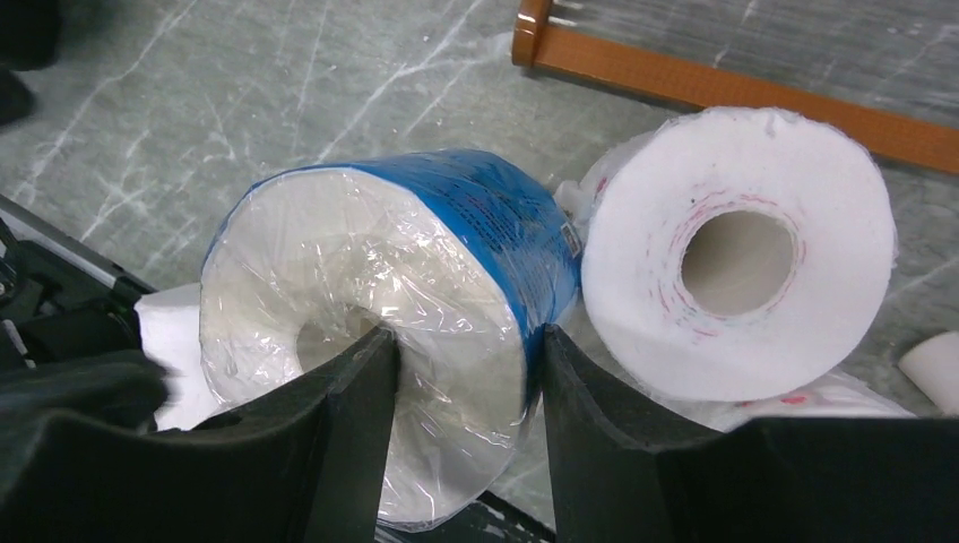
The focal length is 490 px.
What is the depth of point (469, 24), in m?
0.290
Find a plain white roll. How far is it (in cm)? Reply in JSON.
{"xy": [737, 260], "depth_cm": 18.6}
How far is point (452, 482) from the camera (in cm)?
13.7
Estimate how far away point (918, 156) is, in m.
0.243
